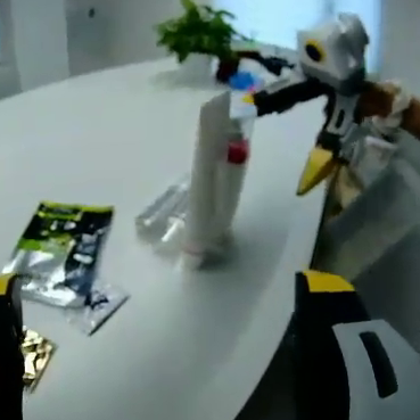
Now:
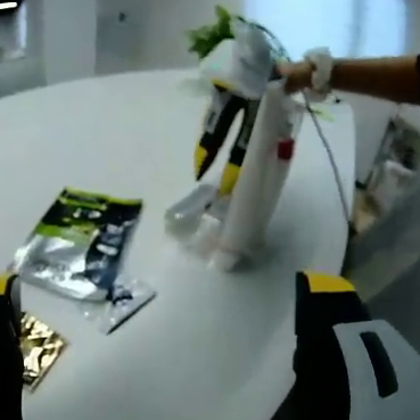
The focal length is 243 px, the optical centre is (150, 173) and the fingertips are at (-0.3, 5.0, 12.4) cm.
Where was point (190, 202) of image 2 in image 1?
[159, 206]
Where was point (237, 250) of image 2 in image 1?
[200, 251]
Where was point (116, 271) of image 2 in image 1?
[92, 278]
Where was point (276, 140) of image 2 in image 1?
[225, 146]
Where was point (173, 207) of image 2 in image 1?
[143, 214]
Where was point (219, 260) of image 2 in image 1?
[187, 260]
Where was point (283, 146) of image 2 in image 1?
[234, 151]
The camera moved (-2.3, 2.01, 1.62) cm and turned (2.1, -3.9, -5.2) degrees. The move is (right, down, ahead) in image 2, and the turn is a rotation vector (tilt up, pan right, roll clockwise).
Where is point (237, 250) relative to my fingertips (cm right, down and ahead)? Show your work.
Match in image 1: (200, 251)
Lens distortion: too large to triangulate
Depth ≈ 20.7 cm
Right of the camera ≈ 8.1 cm
Down from the camera ≈ 7.2 cm
From the fingertips = (right, down, depth) − fingertips = (8.1, 7.2, 20.7) − (-0.3, 5.0, 12.4) = (8.4, 2.2, 8.3) cm
Would the fingertips close on that exact spot? no
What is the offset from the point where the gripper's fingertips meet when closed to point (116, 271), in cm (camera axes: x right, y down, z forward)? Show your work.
Match in image 1: (92, 278)
Lens distortion: too large to triangulate
Depth ≈ 22.3 cm
Right of the camera ≈ -3.3 cm
Down from the camera ≈ 9.6 cm
From the fingertips = (right, down, depth) − fingertips = (-3.3, 9.6, 22.3) − (-0.3, 5.0, 12.4) = (-3.0, 4.6, 9.9) cm
Would the fingertips close on that exact spot? no
